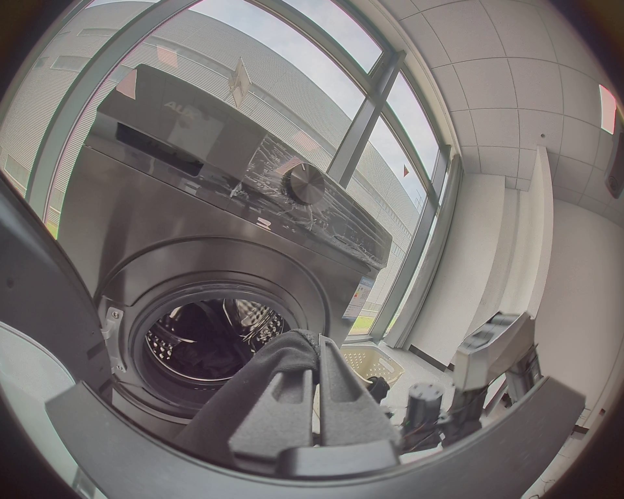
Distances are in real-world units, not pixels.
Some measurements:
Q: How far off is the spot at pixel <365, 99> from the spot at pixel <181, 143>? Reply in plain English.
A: About 150.2 centimeters, straight-line.
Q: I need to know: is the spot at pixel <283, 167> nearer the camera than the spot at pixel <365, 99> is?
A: Yes
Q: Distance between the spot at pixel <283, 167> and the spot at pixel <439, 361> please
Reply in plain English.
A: Approximately 266.7 centimeters.
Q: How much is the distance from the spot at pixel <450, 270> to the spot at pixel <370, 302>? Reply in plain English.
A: approx 118.6 centimeters
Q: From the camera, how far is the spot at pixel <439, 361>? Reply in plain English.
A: Roughly 158.0 centimeters.
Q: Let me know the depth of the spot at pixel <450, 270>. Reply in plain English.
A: 178.6 centimeters from the camera.
